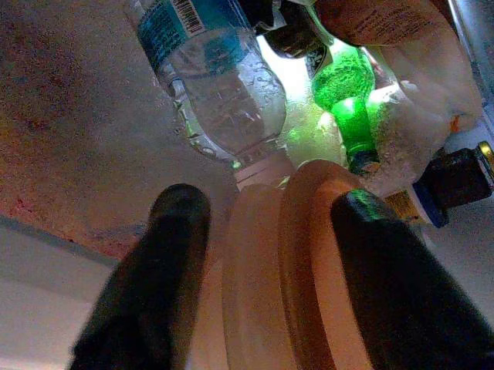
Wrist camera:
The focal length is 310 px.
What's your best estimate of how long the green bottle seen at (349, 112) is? 78 millimetres.
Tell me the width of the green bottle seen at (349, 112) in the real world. 27 millimetres
